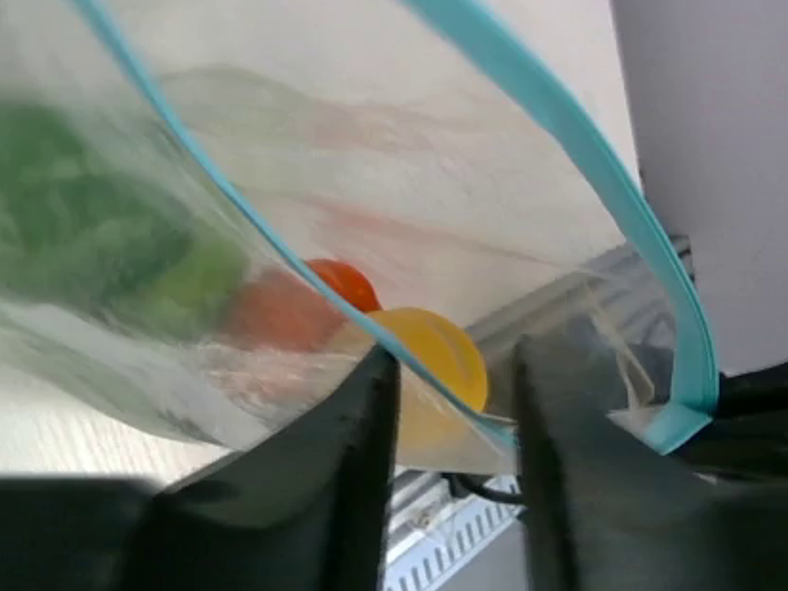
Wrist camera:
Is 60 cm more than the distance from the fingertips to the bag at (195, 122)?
yes
